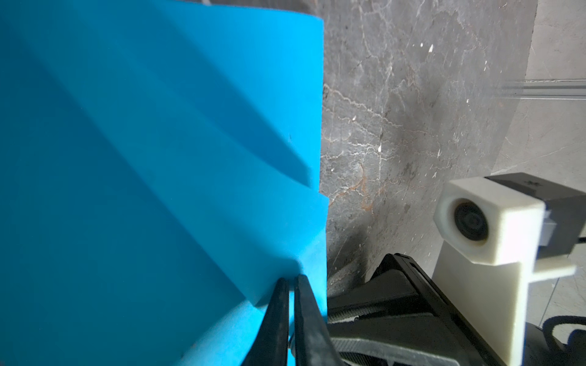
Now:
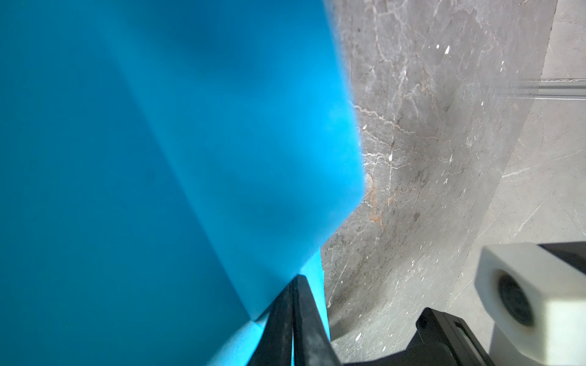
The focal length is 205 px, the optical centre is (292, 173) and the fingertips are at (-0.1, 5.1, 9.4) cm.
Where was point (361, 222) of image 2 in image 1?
[353, 210]
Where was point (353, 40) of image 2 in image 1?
[342, 37]
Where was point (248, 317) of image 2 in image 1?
[245, 295]
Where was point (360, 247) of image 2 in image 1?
[353, 234]
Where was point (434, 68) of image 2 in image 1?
[418, 65]
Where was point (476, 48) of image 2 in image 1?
[459, 47]
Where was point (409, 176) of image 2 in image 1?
[398, 167]
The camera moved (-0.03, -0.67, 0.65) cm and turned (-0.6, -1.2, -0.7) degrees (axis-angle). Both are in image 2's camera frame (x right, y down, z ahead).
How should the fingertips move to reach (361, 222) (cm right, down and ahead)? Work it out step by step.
In image 1: (353, 210)
Lens distortion: small
Corrected for the turn = (353, 210) rotated by (0.6, 1.2, 0.7) degrees = (357, 209)
Disparity in y = 209 - 222 = -13 px
Pixels from centre = 209 - 173 = 36 px
Depth = (focal length * move down - pixels from centre * move ahead) / disparity = (205 * (-0.67) - 36 * 0.65) / (-13) = (-137.35 - 23.4) / (-13) = -160.75 / (-13) = 12.4 cm
Right of the camera ≈ 4.2 cm
Down from the camera ≈ 2.7 cm
From the fingertips = (right, down, depth) - fingertips = (4.2, 2.7, 12.4) - (-0.1, 5.1, 9.4) = (4.3, -2.4, 3.0) cm
Would the fingertips close on that exact spot? no
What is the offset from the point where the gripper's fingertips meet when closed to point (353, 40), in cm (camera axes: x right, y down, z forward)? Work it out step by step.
In image 1: (342, 37)
Lens distortion: small
Corrected for the turn = (342, 37) rotated by (0.6, 1.2, 0.7) degrees = (349, 34)
Disparity in y = 34 - 40 = -6 px, too small to triangulate
Estimated depth ≈ 8.0 cm
Right of the camera ≈ 2.4 cm
Down from the camera ≈ -4.9 cm
From the fingertips = (right, down, depth) - fingertips = (2.4, -4.9, 8.0) - (-0.1, 5.1, 9.4) = (2.5, -10.0, -1.4) cm
Would the fingertips close on that exact spot? no
